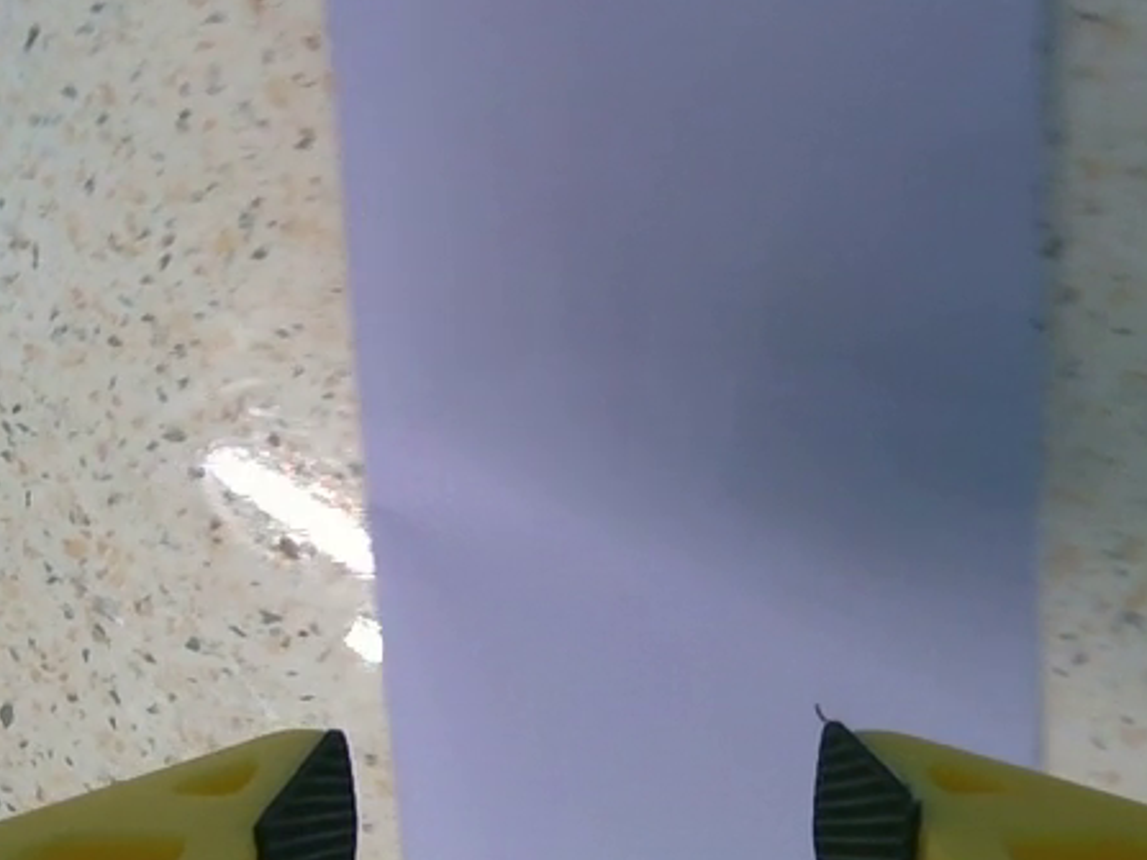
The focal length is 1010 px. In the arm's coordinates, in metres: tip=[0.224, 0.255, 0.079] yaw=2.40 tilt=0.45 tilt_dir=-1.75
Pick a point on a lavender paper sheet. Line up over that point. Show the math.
Lavender paper sheet: at (688, 42)
Where the gripper would land: (695, 583)
Error right in the image ≈ -0.001 m
Error up in the image ≈ 0.085 m
Image right, in the arm's axes = (cos(yaw), sin(yaw)) = (cos(2.40), sin(2.40)) = (-0.737, 0.675)
Image up, in the arm's axes = (-sin(yaw), cos(yaw)) = (-0.675, -0.737)
Move = error right × image right + error up × image up = -0.001 × (-0.737, 0.675) + 0.085 × (-0.675, -0.737) = (-0.057, -0.063) m
Target = tip + move = (0.224, 0.255) + (-0.057, -0.063) = (0.167, 0.192) m
Distance to move = √((-0.057)² + (-0.063)²) = 0.085 m
Lined up to begin with (within 0.02 m)? 0.085 ≥ 0.02, so no
